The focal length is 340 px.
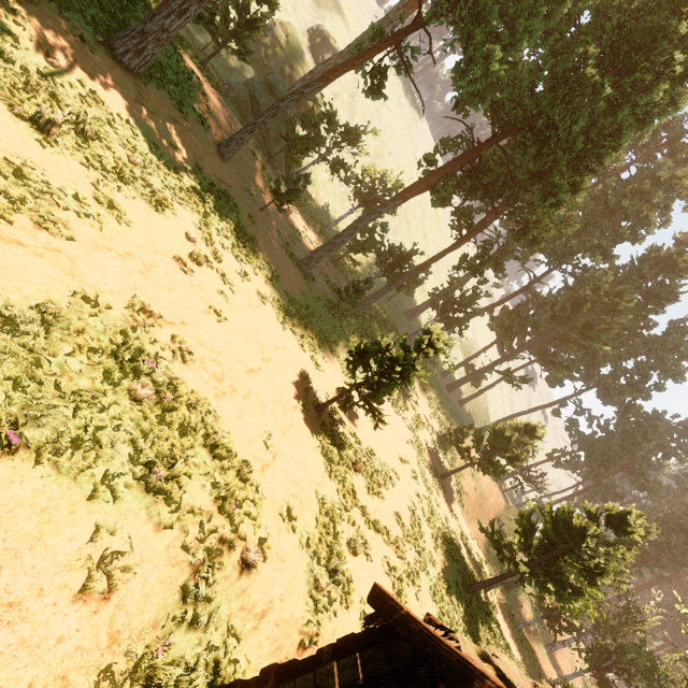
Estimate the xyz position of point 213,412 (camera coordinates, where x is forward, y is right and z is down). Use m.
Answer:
(7.71, -2.93, 1.53)

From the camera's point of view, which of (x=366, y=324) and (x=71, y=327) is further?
(x=366, y=324)

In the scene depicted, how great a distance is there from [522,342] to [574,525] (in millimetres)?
29319

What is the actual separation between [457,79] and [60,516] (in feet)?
73.4

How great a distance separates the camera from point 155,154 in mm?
12844

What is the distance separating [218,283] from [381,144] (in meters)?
52.7

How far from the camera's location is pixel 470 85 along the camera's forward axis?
1617 cm

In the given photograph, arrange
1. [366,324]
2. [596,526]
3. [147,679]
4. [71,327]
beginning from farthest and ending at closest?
[366,324] → [596,526] → [71,327] → [147,679]

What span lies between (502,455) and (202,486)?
26.1 meters

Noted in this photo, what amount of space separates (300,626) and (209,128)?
2104cm

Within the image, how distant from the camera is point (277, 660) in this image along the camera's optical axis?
693 cm

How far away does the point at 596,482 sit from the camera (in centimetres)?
5325

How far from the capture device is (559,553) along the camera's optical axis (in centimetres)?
1659

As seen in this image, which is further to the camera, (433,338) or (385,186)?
(385,186)

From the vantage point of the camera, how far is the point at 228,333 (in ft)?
34.4

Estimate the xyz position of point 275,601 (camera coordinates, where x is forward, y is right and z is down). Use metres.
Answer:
(7.10, -1.41, 5.31)

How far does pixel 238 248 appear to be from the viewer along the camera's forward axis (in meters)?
16.2

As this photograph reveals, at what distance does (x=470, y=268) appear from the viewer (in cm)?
2719

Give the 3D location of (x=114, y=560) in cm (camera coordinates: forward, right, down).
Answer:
(443, -296, 279)

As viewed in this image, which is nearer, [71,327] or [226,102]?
[71,327]

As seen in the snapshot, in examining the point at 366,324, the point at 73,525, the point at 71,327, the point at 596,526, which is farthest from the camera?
the point at 366,324

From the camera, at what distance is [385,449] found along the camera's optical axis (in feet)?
65.6

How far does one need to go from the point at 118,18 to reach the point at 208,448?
1730cm
